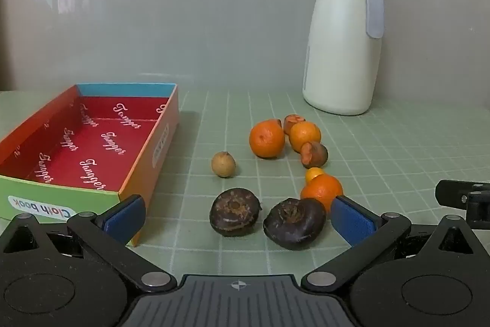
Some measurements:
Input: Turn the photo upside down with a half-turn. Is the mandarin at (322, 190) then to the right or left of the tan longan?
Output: left
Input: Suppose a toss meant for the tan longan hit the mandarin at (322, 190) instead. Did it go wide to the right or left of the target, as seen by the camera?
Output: right
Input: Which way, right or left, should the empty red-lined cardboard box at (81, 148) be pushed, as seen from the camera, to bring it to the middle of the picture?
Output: right
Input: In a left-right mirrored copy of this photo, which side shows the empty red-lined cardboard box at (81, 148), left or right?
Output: right
